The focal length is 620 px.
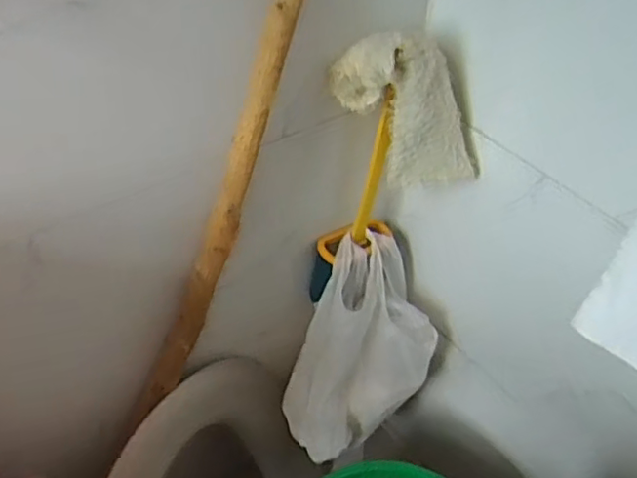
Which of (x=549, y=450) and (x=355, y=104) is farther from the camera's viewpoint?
(x=549, y=450)

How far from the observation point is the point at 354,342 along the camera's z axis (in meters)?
0.745

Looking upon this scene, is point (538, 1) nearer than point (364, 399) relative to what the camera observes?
Yes

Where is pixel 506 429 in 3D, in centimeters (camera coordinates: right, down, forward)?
(24.1, 24.5, 80.2)

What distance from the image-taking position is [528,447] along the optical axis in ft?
2.571

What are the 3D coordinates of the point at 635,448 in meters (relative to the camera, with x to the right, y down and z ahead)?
(0.325, 0.215, 0.646)

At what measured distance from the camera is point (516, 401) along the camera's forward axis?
0.773 meters

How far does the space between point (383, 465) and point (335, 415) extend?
83 millimetres

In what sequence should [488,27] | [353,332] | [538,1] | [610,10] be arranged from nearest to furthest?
[610,10] → [538,1] → [488,27] → [353,332]

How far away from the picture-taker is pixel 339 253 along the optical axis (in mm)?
727

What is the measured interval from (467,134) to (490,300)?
0.220m

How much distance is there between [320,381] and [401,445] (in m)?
0.363

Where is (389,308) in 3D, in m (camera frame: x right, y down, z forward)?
(0.087, 0.085, 0.761)

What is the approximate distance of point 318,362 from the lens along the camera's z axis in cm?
74.5

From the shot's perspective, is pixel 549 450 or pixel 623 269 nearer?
pixel 623 269

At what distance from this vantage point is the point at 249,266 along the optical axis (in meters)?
0.793

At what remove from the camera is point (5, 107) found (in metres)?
0.413

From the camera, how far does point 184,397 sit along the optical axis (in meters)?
0.698

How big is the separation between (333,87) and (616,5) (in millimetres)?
243

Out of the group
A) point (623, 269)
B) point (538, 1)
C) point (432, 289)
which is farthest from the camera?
point (432, 289)

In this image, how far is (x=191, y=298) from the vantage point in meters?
0.626

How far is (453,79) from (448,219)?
19.1cm

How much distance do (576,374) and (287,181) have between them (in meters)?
0.381
